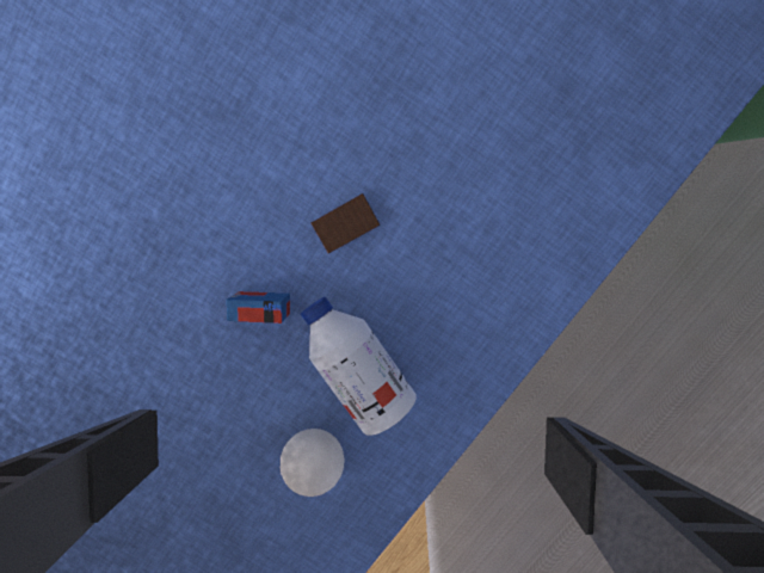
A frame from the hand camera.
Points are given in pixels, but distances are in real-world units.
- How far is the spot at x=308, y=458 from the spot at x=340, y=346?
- ~4.9 inches
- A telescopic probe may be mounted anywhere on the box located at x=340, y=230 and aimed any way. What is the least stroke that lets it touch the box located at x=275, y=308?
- ~2.4 inches
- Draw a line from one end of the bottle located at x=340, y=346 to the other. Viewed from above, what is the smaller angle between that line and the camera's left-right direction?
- ~56 deg
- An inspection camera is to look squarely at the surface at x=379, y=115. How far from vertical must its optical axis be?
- ~0 deg
